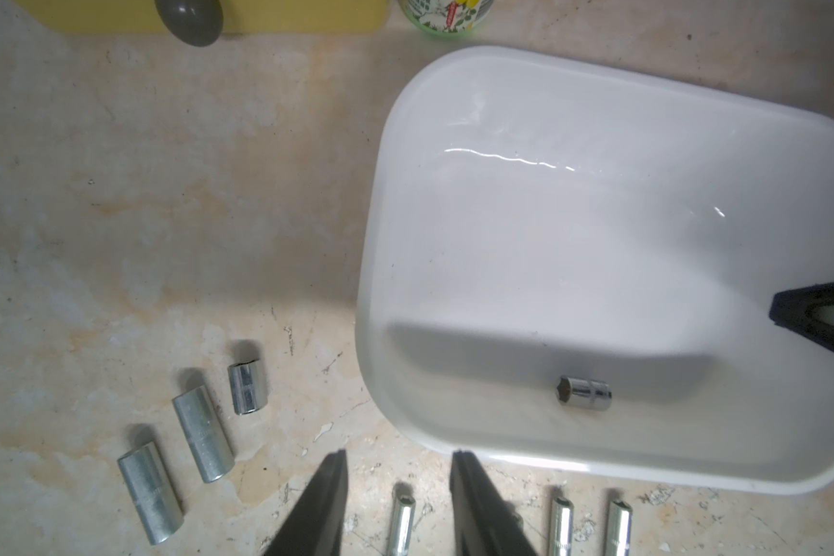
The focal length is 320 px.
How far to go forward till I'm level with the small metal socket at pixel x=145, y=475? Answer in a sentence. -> The approach depth from the fingertips to the small metal socket at pixel x=145, y=475 is about 5.0 cm.
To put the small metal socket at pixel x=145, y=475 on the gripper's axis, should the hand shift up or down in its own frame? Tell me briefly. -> It's down in the gripper's frame.
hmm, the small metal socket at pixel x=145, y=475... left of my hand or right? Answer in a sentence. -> To grasp the small metal socket at pixel x=145, y=475, the jaws have to slide left.
